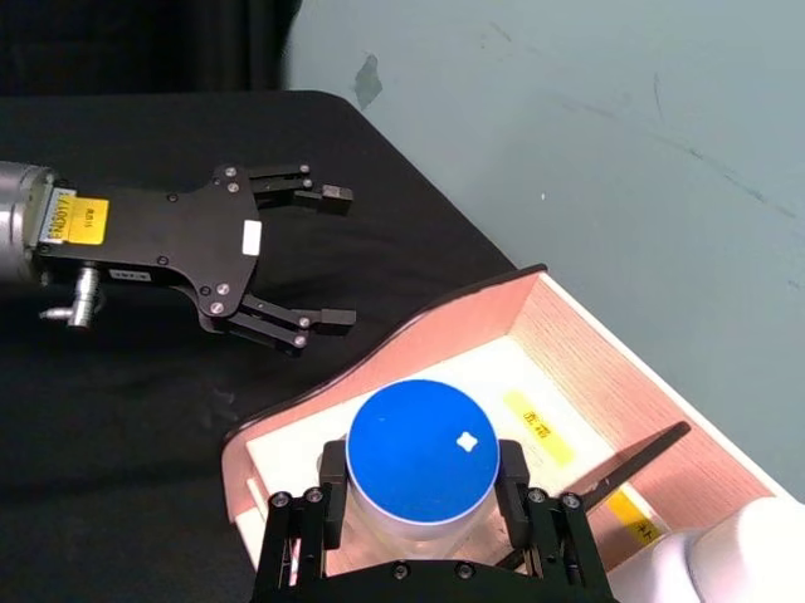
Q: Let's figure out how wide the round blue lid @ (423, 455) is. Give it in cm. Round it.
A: 5 cm
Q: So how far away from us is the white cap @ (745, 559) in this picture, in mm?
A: 124 mm
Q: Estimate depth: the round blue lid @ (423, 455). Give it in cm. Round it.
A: 15 cm
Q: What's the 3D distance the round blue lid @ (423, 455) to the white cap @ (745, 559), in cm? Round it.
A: 9 cm
